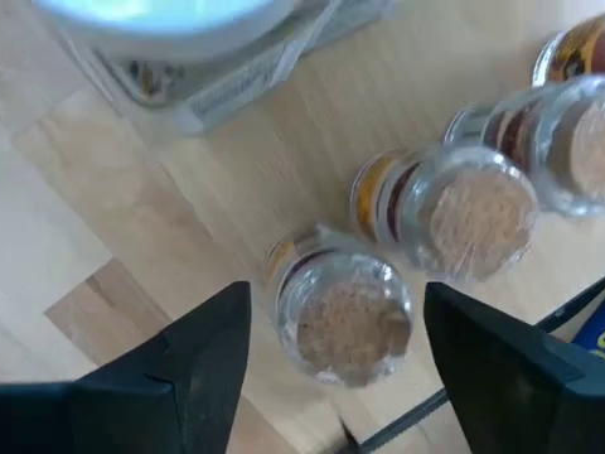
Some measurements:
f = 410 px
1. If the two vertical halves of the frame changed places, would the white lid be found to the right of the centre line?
yes
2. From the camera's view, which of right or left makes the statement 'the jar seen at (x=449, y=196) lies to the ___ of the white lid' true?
right
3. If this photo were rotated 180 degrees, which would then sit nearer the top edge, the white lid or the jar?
the jar
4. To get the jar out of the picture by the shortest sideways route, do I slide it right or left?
right
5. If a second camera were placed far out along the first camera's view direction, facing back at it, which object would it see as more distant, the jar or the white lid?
the white lid
